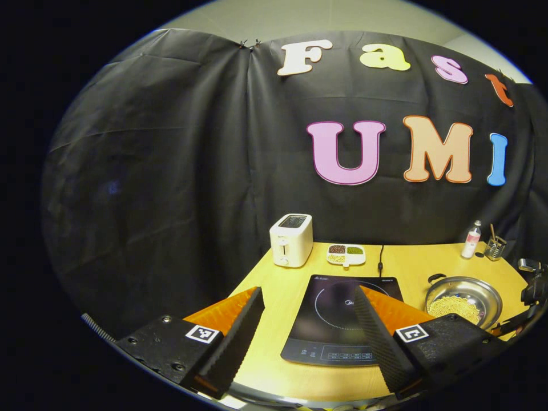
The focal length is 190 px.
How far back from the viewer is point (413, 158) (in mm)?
529

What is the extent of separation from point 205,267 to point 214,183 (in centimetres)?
38.6

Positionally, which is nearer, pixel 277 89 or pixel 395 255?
pixel 395 255

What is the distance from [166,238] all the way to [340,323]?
0.584m

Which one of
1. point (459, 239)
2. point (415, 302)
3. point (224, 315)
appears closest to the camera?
point (224, 315)

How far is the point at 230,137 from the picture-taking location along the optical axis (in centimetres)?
74.6

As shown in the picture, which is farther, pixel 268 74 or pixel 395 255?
pixel 268 74

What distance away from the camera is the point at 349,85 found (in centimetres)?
56.0

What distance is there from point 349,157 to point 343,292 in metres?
0.552

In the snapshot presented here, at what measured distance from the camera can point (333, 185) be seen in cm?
72.0

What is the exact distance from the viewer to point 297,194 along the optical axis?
79.1 centimetres

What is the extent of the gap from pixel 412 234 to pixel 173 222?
3.124 feet

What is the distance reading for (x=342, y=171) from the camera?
2.236 feet

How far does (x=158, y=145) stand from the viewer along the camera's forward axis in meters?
0.491

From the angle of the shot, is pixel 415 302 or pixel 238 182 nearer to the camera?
pixel 415 302

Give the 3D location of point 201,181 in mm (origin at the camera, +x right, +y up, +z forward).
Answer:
(-282, 105, 663)

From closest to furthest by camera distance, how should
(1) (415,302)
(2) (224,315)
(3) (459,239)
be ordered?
(2) (224,315), (1) (415,302), (3) (459,239)

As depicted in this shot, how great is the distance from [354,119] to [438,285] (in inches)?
28.15

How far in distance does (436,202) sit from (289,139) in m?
0.713

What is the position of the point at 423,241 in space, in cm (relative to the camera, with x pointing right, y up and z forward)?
(65.5, -18.2, 59.4)

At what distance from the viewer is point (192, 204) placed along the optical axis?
0.626 metres

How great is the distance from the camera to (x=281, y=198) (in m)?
0.825

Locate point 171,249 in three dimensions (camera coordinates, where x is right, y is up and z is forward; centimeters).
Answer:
(-36.8, -16.8, 55.4)
